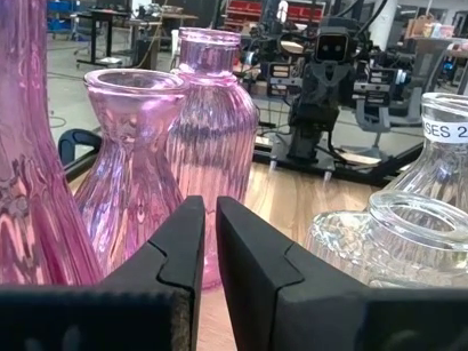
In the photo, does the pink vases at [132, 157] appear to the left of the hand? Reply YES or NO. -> YES
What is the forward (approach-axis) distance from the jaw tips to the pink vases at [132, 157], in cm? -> Approx. 3.0 cm
